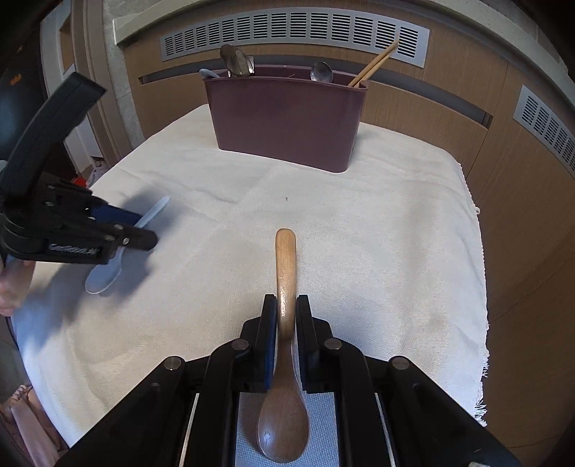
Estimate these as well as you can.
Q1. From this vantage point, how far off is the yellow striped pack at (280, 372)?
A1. Can't see any yellow striped pack.

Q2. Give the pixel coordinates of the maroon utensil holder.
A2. (287, 121)

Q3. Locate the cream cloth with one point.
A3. (377, 234)

